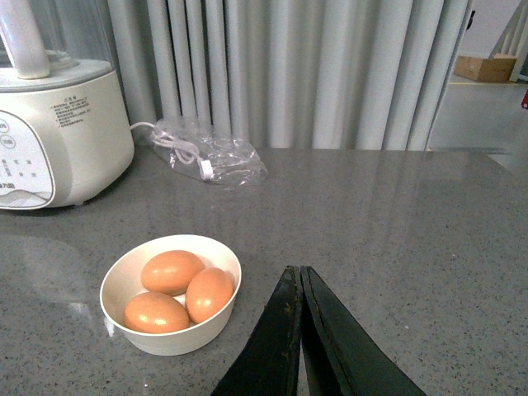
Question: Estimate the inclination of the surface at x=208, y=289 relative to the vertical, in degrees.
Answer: 76

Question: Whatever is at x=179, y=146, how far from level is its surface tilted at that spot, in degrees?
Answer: 41

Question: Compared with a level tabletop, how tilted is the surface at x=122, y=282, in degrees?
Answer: 70

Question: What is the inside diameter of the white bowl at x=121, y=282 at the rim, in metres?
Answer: 0.110

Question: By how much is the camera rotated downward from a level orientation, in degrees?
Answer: 30

